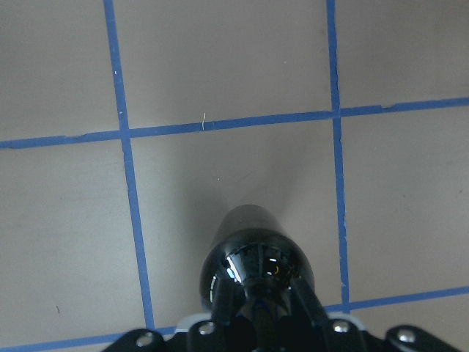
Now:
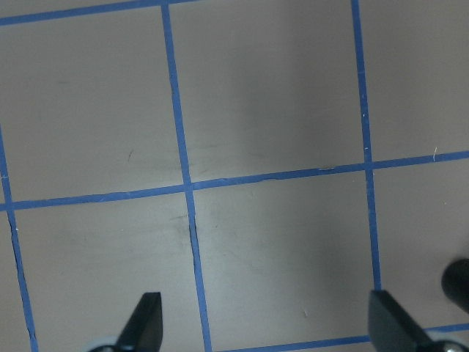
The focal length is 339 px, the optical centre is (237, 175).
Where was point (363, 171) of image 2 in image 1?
[119, 141]
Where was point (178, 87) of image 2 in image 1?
out of view
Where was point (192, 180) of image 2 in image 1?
out of view
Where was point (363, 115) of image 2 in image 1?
[114, 73]
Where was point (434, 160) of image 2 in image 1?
[203, 128]
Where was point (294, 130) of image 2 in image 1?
[30, 88]
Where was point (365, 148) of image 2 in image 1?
[119, 112]
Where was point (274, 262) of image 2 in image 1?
[16, 248]
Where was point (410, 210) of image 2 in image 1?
[177, 186]
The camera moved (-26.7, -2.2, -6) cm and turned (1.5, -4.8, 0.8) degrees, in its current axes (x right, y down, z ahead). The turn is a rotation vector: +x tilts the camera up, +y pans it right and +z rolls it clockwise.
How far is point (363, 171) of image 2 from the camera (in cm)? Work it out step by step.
Match in image 1: (119, 141)
Lens distortion: small
Corrected for the turn = (119, 141) rotated by (-1.5, 4.8, -0.8) degrees = (150, 152)
Shift in x = 150 − 363 = -213 px
Pixels from centre = 150 − 237 = -87 px
Depth = (focal length × move right − pixels from centre × move ahead) ÷ shift = (339 × (-26.7) − (-87) × (-6)) ÷ (-213) = (-9051.3 − 522) ÷ (-213) = -9573.3 ÷ (-213) = 44.9 cm
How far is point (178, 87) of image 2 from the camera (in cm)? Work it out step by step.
Match in image 1: out of view, so can't triangulate
Depth by eye ≈ 43.9 cm
